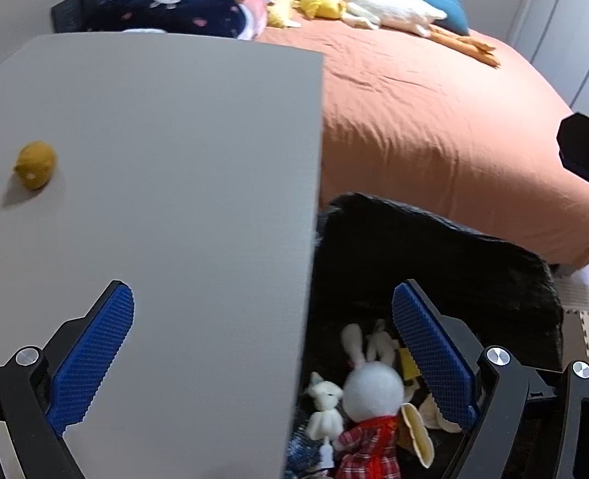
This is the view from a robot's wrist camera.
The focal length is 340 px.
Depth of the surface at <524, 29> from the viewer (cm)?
221.4 centimetres
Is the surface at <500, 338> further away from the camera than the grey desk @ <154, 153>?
Yep
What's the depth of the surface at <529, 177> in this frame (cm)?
88.4 centimetres
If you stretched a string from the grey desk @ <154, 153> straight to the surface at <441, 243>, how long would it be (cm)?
32.1 centimetres
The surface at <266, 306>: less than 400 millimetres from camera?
Yep
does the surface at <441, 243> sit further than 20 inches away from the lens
Nope
